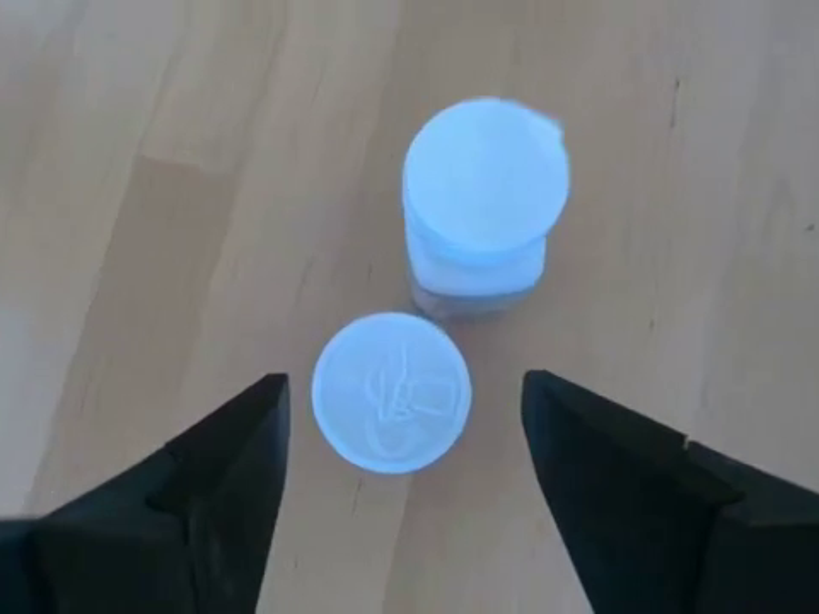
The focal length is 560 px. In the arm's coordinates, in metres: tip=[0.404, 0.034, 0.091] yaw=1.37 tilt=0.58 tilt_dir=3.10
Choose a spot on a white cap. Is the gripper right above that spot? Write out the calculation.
White cap: pixel (391, 391)
Going straight down, the gripper lands at: (415, 404)
Offset right in the picture ≈ -0.005 m
Offset up in the picture ≈ 0.003 m
Picture right, in the arm's axes = (cos(yaw), sin(yaw)) = (cos(1.37), sin(1.37)) = (0.199, 0.980)
Picture up, in the arm's axes = (-sin(yaw), cos(yaw)) = (-0.980, 0.199)
Move = offset right × picture right + offset up × picture up = -0.005 × (0.199, 0.980) + 0.003 × (-0.980, 0.199) = (-0.004, -0.004) m
New position = tip + move = (0.404, 0.034) + (-0.004, -0.004) = (0.400, 0.030) m
Distance to move = √((-0.004)² + (-0.004)²) = 0.006 m
Lined up (within 0.02 m)? 0.006 < 0.02, so yes
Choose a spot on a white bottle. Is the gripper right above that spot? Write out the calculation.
White bottle: pixel (487, 159)
Going straight down, the gripper lands at: (415, 404)
Offset right in the picture ≈ 0.018 m
Offset up in the picture ≈ 0.056 m
Picture right, in the arm's axes = (cos(yaw), sin(yaw)) = (cos(1.37), sin(1.37)) = (0.199, 0.980)
Picture up, in the arm's axes = (-sin(yaw), cos(yaw)) = (-0.980, 0.199)
Move = offset right × picture right + offset up × picture up = 0.018 × (0.199, 0.980) + 0.056 × (-0.980, 0.199) = (-0.051, 0.029) m
New position = tip + move = (0.404, 0.034) + (-0.051, 0.029) = (0.353, 0.063) m
Distance to move = √((-0.051)² + 0.029²) = 0.059 m
Lined up (within 0.02 m)? 0.059 ≥ 0.02, so no
